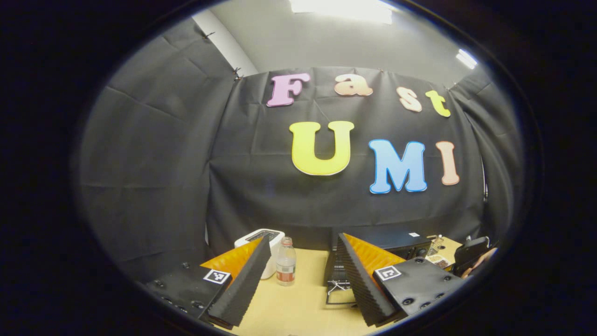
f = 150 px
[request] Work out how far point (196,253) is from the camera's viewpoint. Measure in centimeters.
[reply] 56.0 cm.
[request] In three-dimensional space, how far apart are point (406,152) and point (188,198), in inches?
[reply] 47.8 in.
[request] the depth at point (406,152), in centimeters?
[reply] 68.1 cm.
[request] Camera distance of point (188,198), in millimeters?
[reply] 609 mm.
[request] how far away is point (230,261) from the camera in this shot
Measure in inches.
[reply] 3.5 in.
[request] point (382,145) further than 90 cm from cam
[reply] No.
